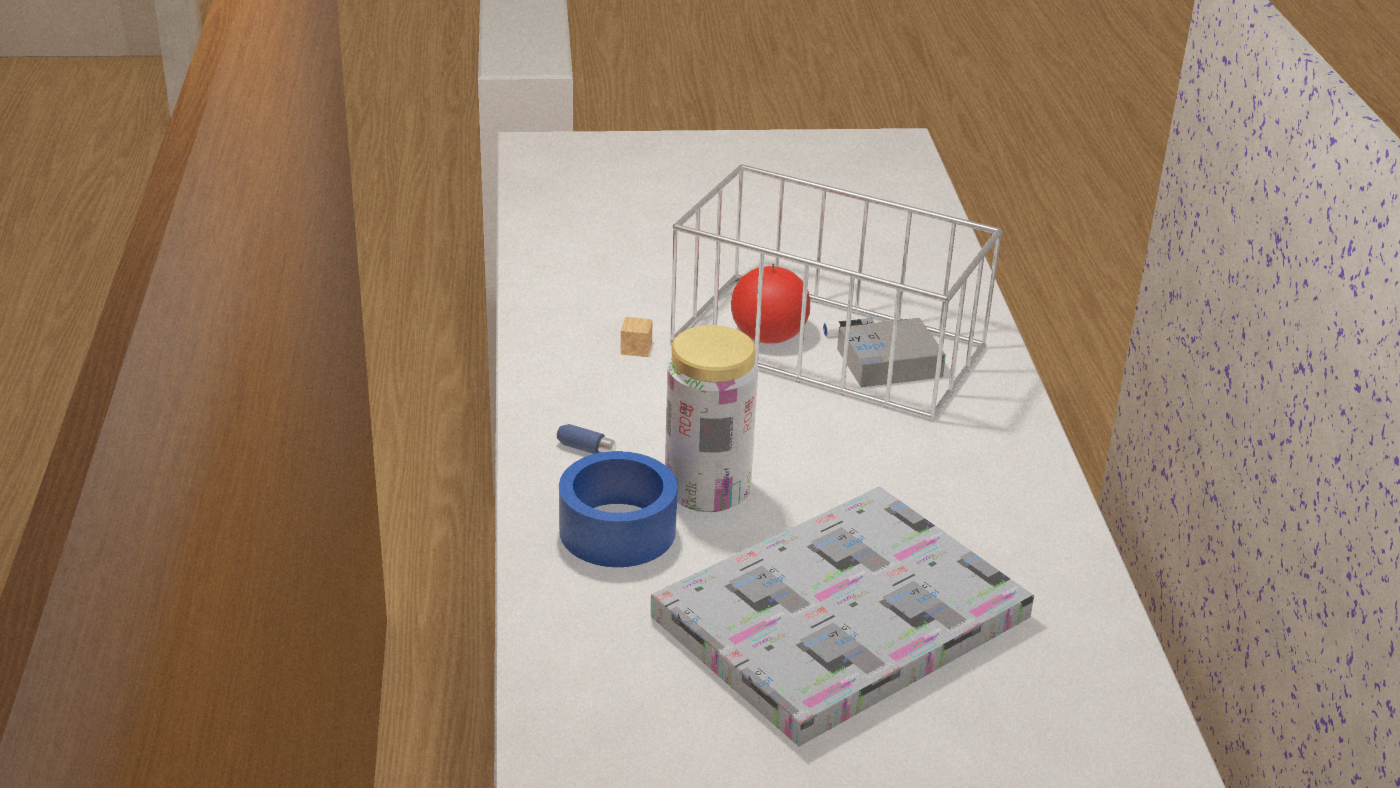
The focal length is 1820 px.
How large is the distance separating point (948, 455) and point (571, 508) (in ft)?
1.22

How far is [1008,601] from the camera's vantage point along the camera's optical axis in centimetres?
144.7

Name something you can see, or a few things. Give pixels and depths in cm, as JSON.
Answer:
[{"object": "cube", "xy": [636, 337], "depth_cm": 176.8}, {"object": "plug", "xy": [585, 439], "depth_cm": 163.0}]

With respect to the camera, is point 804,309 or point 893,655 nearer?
point 893,655

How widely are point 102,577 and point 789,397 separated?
0.92 m

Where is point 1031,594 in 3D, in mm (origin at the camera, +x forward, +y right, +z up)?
(1456, 265, -161)

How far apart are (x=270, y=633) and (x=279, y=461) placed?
15.4 cm

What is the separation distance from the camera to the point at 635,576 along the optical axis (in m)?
1.50

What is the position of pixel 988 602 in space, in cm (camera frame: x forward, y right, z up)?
(144.6, 22.9, -16.6)

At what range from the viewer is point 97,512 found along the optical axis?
883mm

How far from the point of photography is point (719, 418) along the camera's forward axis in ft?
4.96

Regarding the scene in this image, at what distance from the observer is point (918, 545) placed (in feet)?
4.93

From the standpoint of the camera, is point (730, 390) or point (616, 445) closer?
point (730, 390)

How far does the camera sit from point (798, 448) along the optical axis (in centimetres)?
165.8

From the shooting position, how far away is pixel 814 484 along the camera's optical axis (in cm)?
161.2

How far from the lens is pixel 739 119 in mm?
4066

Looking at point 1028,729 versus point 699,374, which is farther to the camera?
point 699,374

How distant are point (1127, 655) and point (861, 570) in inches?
8.64
